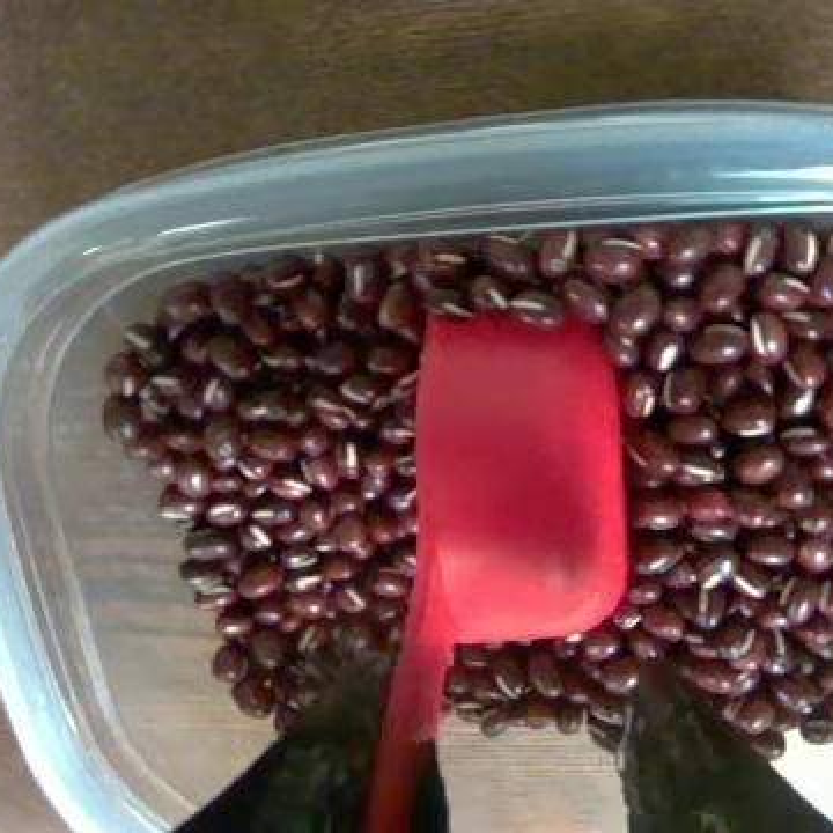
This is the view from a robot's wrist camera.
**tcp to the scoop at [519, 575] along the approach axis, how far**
The approach-axis offset between the TCP and the scoop at [519, 575] is 1.3 cm.

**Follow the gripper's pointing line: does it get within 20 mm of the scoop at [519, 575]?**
yes

